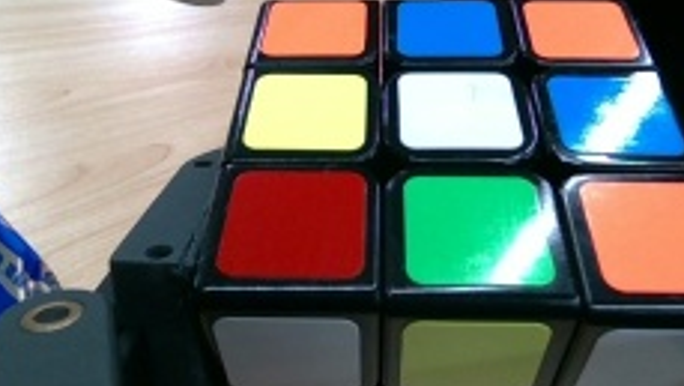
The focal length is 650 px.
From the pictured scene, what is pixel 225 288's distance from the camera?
6.7cm

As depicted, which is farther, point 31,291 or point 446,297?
point 31,291

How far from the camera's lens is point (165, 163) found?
1.017 feet

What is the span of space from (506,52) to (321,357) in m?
0.048

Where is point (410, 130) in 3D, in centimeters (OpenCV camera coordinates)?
(0.9, -0.8, 8.0)

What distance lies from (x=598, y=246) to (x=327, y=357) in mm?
31

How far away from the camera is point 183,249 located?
0.240 feet

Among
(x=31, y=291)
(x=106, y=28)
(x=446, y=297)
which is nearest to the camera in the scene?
(x=446, y=297)

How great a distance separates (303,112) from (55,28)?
35.9 cm

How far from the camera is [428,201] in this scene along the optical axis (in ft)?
0.236

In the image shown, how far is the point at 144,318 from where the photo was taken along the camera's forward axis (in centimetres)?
7.3

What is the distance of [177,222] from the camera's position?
0.079m

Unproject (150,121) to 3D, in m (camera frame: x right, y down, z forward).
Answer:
(-0.097, -0.037, 0.335)

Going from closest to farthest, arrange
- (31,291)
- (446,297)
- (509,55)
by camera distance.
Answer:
(446,297)
(509,55)
(31,291)

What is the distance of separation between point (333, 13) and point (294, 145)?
0.028 meters

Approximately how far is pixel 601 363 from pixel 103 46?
37.5cm

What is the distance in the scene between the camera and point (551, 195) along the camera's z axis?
0.072 m

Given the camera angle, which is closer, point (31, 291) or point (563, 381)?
point (563, 381)

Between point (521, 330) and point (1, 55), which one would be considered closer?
point (521, 330)

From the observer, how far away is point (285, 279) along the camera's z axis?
6.7 cm

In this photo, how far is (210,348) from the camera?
7.3 centimetres

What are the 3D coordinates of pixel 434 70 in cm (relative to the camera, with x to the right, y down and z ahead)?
(1.3, -1.7, 8.7)

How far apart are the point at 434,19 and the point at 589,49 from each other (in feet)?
0.074
